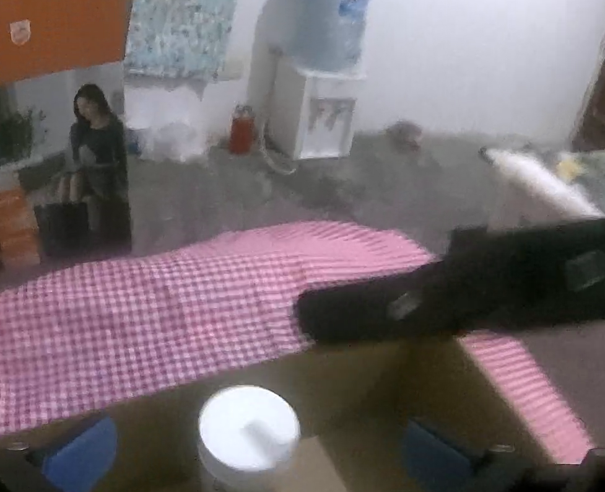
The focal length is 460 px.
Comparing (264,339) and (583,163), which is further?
(583,163)

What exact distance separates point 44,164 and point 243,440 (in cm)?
92.0

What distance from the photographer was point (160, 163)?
1.54 m

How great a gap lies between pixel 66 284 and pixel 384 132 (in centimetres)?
185.9

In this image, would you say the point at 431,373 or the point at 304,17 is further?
the point at 304,17

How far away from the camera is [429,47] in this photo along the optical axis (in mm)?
1897

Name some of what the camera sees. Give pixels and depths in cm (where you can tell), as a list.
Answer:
- water dispenser (321,70)
- tall orange-topped carton (30,108): 82.5 cm
- pink checked cloth (135,325): 38.8 cm
- white lidded jar (246,448): 21.5 cm
- open cardboard box (389,393): 36.0 cm

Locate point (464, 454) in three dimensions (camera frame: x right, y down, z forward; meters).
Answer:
(0.037, 0.046, 0.094)

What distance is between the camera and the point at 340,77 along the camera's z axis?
157.3 centimetres

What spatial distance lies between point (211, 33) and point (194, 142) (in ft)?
1.32

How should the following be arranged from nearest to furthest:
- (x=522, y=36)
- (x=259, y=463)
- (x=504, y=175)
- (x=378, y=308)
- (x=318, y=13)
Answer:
(x=378, y=308), (x=259, y=463), (x=504, y=175), (x=318, y=13), (x=522, y=36)

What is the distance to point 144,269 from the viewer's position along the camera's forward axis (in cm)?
42.0

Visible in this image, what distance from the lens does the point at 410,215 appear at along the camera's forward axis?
1.55 meters

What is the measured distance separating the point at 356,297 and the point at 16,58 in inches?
36.23

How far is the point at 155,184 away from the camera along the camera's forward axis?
1426mm

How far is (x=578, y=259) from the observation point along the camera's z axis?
0.288 feet

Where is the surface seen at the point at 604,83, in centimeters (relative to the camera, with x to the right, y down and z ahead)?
(192.3, -110.8, 242.6)

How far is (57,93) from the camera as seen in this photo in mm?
843
